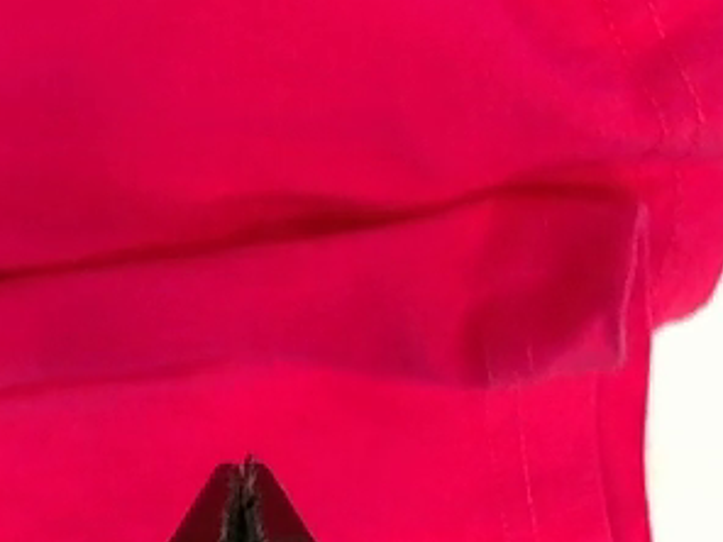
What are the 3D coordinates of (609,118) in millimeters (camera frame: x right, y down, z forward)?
(46, -28, 188)

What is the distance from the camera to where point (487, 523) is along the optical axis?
22.1 cm

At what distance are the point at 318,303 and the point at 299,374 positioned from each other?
16 millimetres

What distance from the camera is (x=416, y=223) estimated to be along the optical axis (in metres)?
0.203

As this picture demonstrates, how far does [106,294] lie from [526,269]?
8.7cm

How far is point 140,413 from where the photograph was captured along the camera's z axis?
0.203 m

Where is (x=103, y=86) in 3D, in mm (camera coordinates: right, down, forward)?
(-48, -34, 179)

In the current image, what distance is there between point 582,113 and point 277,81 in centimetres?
5.7

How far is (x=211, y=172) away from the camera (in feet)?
0.613

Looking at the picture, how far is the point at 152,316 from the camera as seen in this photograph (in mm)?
199

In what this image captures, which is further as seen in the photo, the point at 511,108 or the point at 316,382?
the point at 316,382

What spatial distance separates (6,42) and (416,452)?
0.394 ft

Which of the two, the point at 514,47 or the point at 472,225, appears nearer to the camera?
the point at 514,47

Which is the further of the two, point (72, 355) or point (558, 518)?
point (558, 518)

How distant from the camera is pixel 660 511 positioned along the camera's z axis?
23.6 cm

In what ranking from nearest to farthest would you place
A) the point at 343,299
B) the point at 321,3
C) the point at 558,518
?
the point at 321,3 < the point at 343,299 < the point at 558,518

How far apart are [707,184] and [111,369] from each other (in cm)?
12.8

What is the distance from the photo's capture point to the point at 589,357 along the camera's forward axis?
206 millimetres

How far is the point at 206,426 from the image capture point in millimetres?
206

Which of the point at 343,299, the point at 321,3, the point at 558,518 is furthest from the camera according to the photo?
the point at 558,518

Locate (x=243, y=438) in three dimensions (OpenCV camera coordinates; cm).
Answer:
(-2.6, 3.7, 20.8)

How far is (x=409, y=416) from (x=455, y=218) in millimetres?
44

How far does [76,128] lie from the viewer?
0.181m
